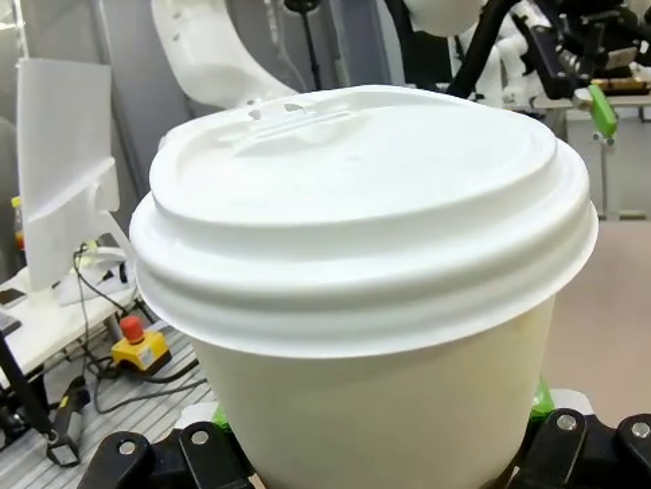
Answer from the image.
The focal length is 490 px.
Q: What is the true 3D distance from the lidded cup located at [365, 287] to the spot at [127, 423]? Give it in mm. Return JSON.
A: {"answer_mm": 760}
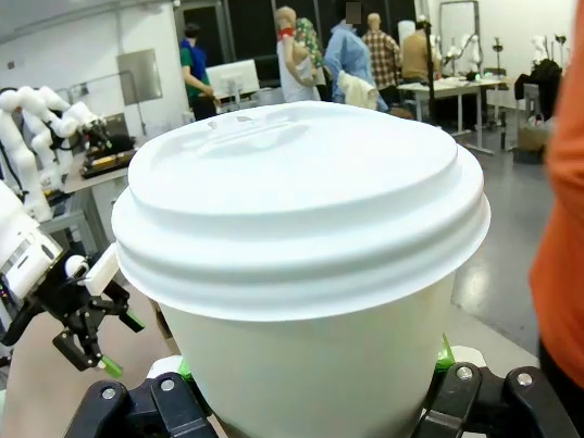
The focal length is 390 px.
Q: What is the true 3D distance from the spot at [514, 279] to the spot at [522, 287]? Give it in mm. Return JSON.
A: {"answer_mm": 81}
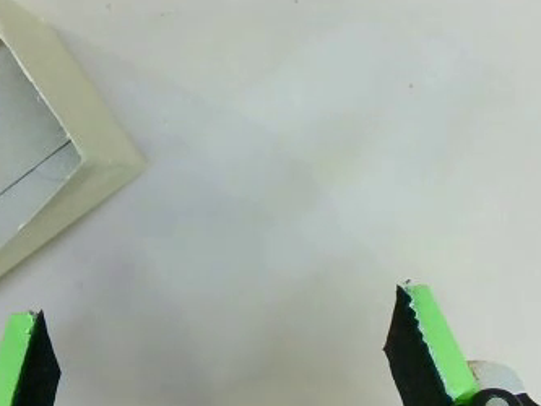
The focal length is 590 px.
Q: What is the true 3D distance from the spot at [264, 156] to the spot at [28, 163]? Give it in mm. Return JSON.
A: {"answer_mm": 102}
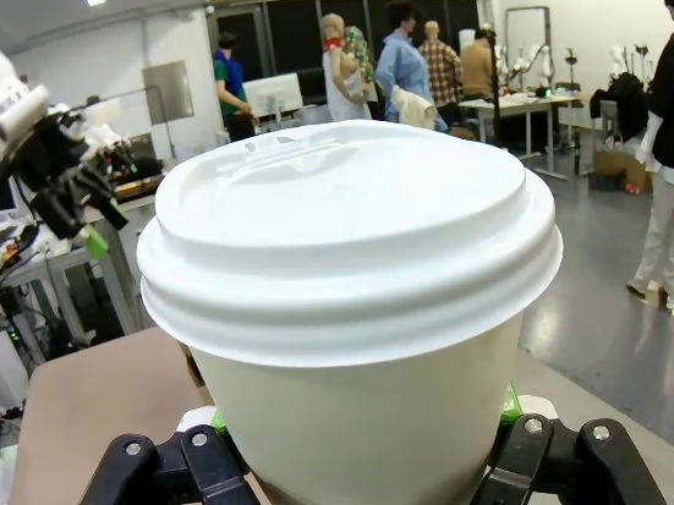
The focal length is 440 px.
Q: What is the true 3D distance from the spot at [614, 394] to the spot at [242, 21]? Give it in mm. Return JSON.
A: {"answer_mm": 6372}
